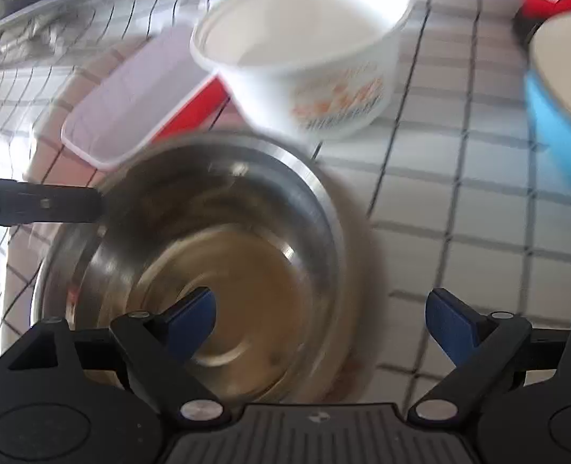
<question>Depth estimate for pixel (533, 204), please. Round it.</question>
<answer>About 0.21 meters from the camera.</answer>
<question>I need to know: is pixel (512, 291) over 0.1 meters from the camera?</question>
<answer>yes</answer>
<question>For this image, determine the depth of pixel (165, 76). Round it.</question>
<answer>It's 0.36 meters away.</answer>
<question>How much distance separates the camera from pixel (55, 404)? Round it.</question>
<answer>0.05 meters.</answer>
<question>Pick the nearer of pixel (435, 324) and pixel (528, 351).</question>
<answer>Pixel (528, 351) is closer.</answer>
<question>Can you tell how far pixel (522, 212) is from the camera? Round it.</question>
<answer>About 0.21 meters from the camera.</answer>
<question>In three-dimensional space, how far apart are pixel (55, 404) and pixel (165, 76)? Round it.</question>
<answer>About 0.37 meters apart.</answer>
